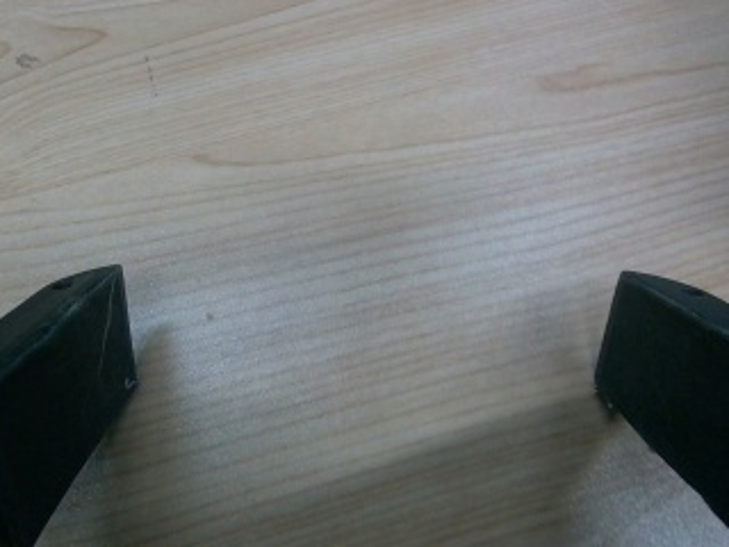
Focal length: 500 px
In terms of distance to the camera, between pixel (593, 409) and pixel (465, 35) the larger belongs to pixel (465, 35).
Pixel (657, 181) is at a depth of 12.2 centimeters.
Of pixel (654, 217) and pixel (456, 404), the lower depth value goes to pixel (456, 404).
